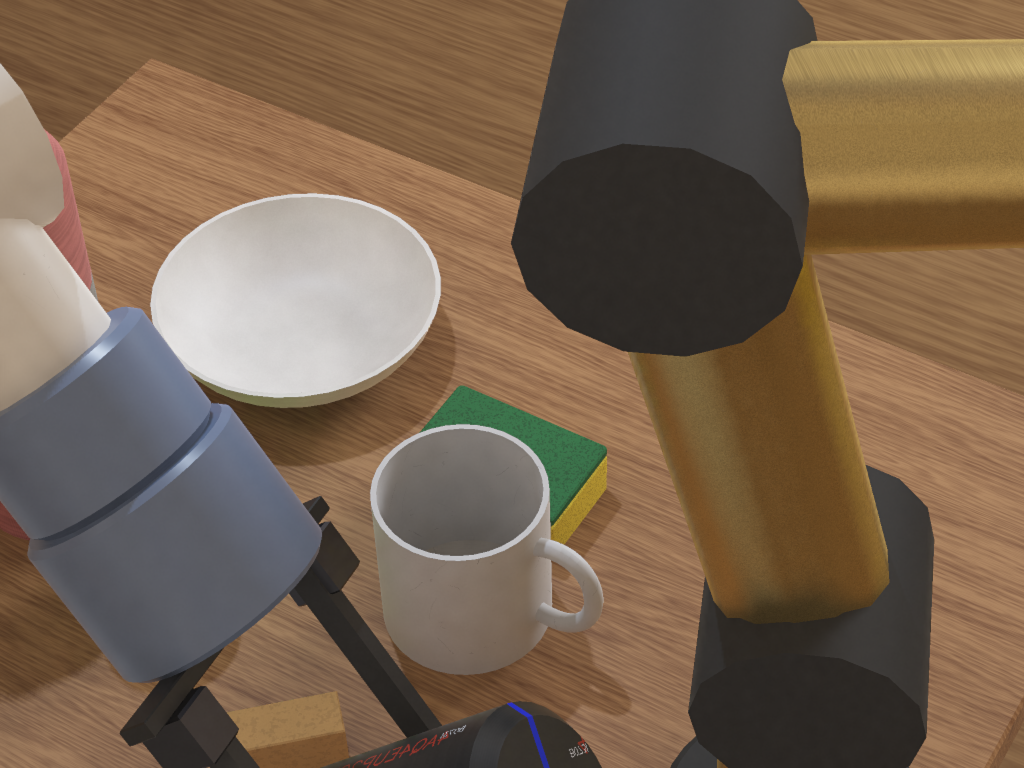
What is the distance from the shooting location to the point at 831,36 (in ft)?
9.281

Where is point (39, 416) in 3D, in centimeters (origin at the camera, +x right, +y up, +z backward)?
(-13.7, -0.9, -66.8)

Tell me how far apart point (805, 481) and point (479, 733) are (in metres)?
0.228

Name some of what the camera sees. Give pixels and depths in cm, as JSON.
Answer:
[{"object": "box", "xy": [294, 732], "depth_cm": 115.2}]

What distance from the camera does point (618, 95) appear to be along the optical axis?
766 millimetres

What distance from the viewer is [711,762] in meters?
1.128

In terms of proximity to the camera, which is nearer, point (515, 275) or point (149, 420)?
point (149, 420)

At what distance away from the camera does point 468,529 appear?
1.262 meters

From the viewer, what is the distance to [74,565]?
0.683 meters

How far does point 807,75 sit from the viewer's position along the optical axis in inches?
31.32

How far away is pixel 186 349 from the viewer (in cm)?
135.1

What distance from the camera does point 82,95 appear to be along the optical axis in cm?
279.2

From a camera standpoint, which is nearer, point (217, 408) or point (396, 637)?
point (217, 408)

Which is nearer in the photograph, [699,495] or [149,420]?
[149,420]

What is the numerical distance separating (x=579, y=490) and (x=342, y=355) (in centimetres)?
19.3

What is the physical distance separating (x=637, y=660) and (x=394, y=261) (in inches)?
12.43

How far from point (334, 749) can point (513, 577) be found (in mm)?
125

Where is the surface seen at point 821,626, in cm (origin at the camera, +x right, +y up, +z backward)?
(12.6, -9.9, -93.8)
